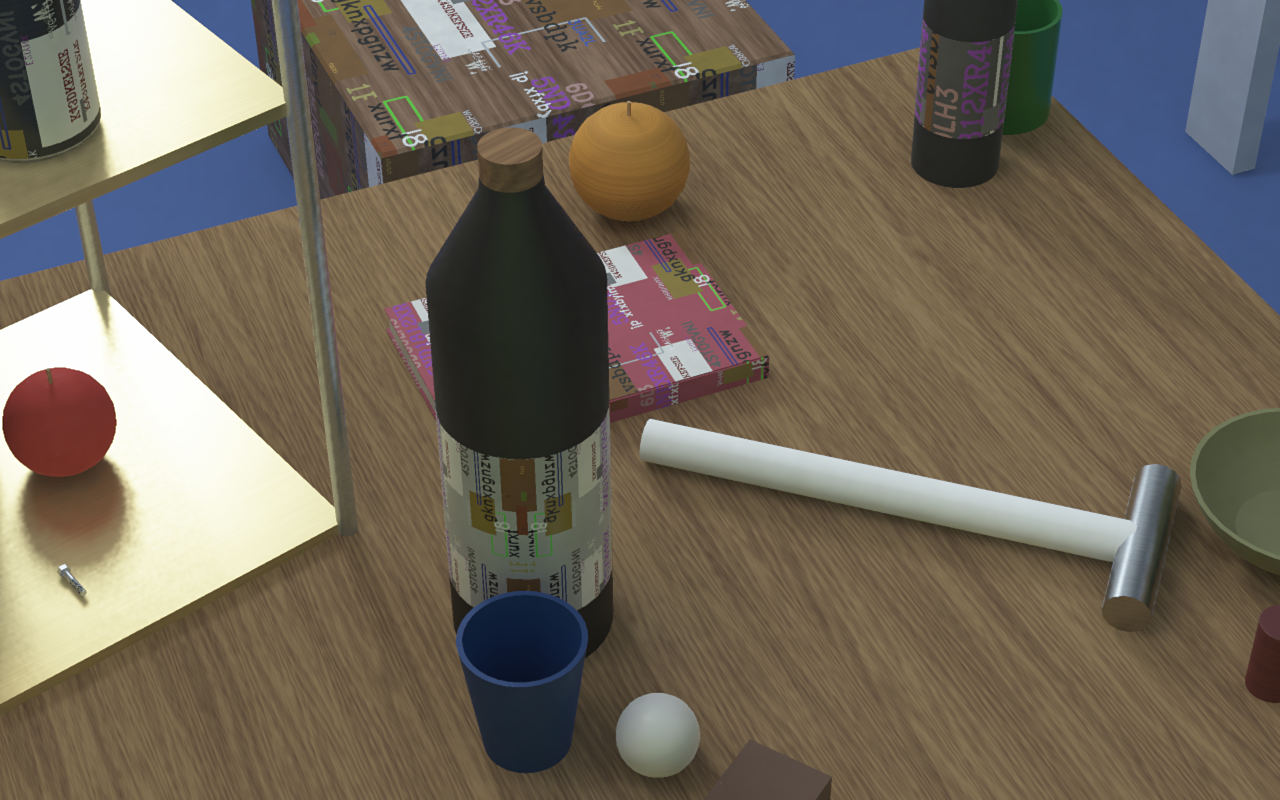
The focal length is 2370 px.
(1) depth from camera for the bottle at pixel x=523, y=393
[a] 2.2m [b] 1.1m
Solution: b
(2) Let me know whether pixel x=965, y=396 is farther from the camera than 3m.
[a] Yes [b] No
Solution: b
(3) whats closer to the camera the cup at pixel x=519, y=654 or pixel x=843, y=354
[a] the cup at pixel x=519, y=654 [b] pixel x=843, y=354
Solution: a
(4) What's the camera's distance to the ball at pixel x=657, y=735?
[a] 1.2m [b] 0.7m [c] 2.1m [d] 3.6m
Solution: a
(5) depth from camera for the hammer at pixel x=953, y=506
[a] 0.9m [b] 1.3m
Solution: b
